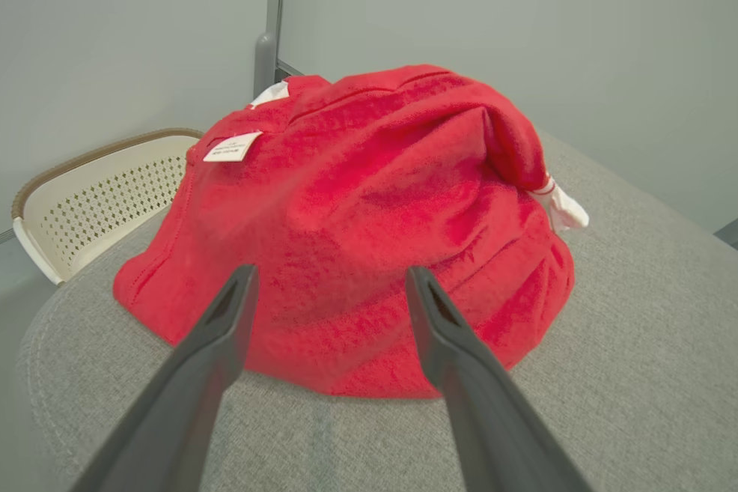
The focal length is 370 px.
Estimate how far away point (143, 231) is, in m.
0.244
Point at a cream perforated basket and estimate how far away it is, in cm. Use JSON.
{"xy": [90, 199], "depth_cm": 54.6}
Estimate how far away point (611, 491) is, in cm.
17.9
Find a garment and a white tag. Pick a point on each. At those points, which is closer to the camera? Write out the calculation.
Garment: at (386, 174), depth ≈ 13.8 cm
White tag: at (230, 150), depth ≈ 20.8 cm
Depths: 13.8 < 20.8
Closer: garment
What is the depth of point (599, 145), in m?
0.601
